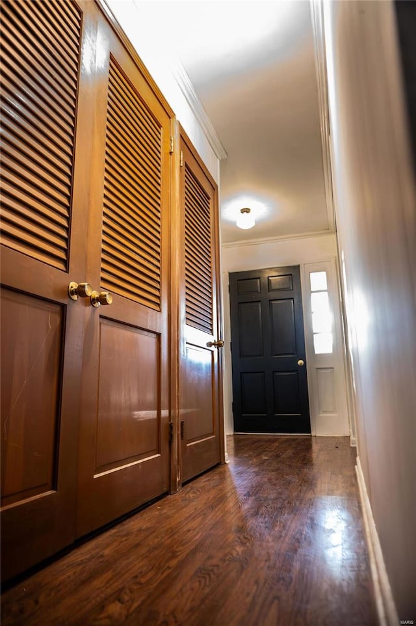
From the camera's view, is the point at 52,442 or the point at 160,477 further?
the point at 160,477

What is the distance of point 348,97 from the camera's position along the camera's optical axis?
0.92m

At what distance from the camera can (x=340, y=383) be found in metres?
4.30

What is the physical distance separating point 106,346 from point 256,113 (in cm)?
215

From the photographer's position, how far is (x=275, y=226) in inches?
180

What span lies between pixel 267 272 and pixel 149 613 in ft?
13.8

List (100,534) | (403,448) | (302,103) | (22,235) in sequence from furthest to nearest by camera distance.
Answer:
(302,103), (100,534), (22,235), (403,448)

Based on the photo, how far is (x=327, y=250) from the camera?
15.3 ft

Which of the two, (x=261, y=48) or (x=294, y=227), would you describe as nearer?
(x=261, y=48)

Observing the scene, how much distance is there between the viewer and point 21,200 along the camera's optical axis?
3.57ft

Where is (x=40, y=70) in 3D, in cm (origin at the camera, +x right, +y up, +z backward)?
(-50, 73, -119)

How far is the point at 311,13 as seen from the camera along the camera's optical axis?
2.04 metres

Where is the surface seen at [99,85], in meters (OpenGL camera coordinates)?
(-0.41, 0.87, -1.51)

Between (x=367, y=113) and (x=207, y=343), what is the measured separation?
6.32 feet

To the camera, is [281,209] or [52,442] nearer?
[52,442]

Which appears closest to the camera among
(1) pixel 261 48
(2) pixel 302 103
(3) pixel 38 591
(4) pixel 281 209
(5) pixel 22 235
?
(3) pixel 38 591

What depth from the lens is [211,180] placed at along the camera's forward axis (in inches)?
113

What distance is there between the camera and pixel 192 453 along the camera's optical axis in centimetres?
208

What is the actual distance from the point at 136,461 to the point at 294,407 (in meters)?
3.08

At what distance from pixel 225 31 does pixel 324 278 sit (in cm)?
297

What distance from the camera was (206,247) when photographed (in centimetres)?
265

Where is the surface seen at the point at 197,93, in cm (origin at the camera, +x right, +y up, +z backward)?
(-7, 142, -258)

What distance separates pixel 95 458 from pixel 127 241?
85 cm
